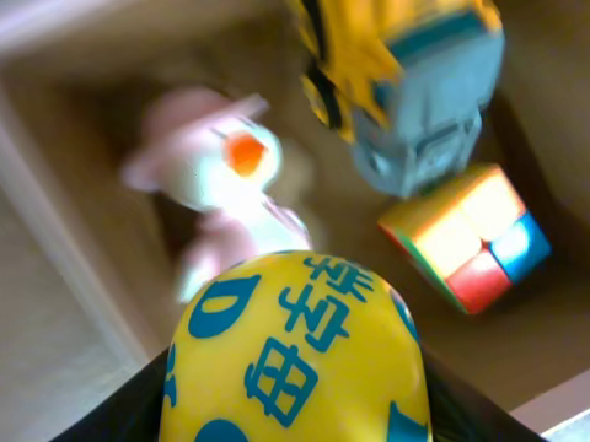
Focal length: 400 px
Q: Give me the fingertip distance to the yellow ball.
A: 0.029 m
